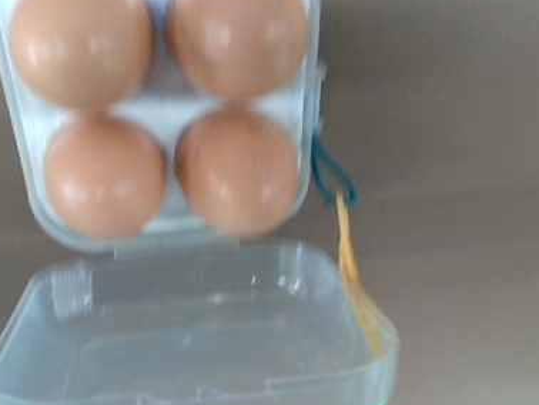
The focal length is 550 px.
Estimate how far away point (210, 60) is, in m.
0.172
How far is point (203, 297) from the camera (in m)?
0.234
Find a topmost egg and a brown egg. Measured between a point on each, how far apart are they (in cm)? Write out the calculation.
Topmost egg: at (238, 23), depth ≈ 16.5 cm
Brown egg: at (80, 27), depth ≈ 15.9 cm
Offset in the image plane ≈ 4.6 cm
Depth offset = 16.5 - 15.9 = 0.6 cm
Distance = sqrt(offset in the image plane^2 + depth offset^2) = sqrt(4.6^2 + 0.6^2) = 4.6 cm
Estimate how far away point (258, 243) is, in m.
0.237
